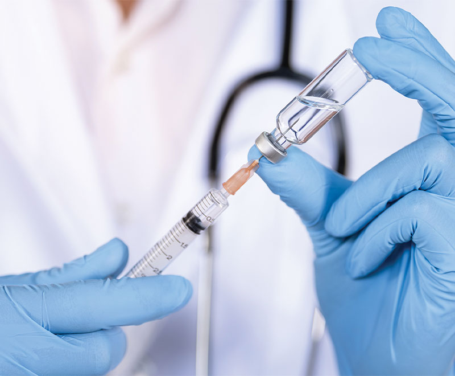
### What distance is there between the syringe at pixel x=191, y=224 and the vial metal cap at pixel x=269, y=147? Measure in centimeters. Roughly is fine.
5 centimeters

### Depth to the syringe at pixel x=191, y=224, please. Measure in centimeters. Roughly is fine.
28 centimeters

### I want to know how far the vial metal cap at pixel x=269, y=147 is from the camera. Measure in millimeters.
257 millimeters

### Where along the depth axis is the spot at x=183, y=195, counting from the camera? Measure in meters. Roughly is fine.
0.36 meters

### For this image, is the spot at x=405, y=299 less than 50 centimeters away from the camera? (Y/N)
Y

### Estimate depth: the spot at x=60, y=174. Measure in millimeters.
363 millimeters

